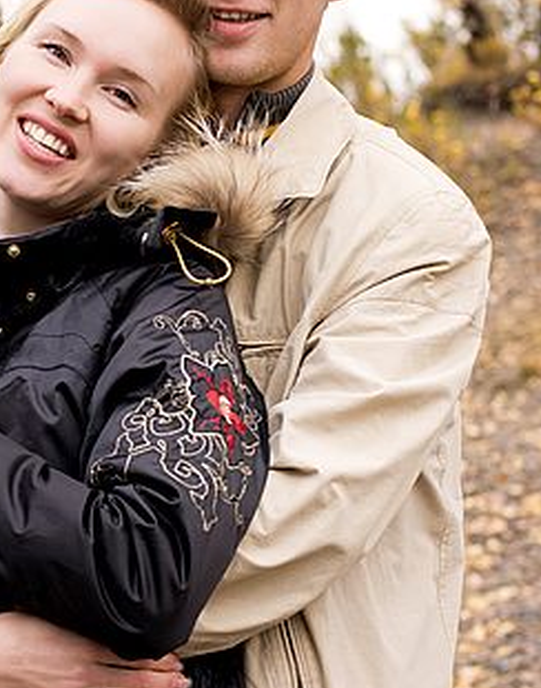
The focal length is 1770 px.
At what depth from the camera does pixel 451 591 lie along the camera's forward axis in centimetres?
269

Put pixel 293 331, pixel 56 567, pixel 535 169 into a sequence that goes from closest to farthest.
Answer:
pixel 56 567, pixel 293 331, pixel 535 169

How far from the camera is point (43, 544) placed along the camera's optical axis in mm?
2122

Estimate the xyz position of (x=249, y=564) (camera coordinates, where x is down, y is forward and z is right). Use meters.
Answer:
(0.29, 2.32, -0.03)

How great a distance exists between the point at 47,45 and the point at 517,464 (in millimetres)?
8170

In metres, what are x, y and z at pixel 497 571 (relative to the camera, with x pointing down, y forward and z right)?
(1.18, 9.26, 1.18)

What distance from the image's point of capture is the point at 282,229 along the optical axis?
104 inches

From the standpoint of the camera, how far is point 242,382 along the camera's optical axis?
7.90 ft

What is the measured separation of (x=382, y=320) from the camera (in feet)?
8.26

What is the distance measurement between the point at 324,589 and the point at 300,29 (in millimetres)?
923

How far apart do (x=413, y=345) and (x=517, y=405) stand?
8.91 m

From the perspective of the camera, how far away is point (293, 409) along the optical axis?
2.43m

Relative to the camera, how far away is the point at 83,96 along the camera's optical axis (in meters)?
2.48

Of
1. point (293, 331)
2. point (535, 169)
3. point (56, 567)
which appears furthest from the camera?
point (535, 169)

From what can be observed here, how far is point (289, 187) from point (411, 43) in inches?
536

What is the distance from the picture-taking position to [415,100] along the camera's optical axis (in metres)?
15.7

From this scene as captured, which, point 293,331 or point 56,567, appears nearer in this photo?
point 56,567

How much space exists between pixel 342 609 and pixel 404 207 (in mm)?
590

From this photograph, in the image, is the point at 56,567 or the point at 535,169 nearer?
the point at 56,567

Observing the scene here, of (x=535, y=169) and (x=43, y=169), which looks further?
(x=535, y=169)

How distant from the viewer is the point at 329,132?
2710mm

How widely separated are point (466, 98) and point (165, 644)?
14.2 meters

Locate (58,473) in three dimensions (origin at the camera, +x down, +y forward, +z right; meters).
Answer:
(0.16, 2.17, -0.26)
